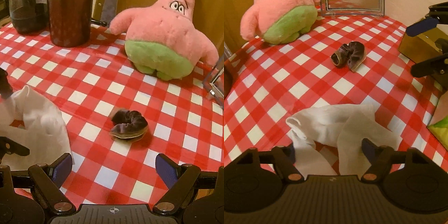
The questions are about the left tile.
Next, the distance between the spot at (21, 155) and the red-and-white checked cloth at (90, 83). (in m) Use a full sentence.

Measured point to point, the spot at (21, 155) and the red-and-white checked cloth at (90, 83) are 0.193 meters apart.

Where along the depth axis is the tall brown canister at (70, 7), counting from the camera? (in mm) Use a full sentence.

The estimated depth of the tall brown canister at (70, 7) from the camera is 335 millimeters.

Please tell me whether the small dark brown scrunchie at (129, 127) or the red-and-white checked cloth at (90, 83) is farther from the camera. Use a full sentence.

Of the small dark brown scrunchie at (129, 127) and the red-and-white checked cloth at (90, 83), the more remote from the camera is the red-and-white checked cloth.

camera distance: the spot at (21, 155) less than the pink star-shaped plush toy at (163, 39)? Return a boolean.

true

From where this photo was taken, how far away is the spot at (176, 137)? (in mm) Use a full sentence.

The z-distance from the camera to the spot at (176, 137) is 285 millimeters.

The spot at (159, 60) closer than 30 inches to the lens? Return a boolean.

true

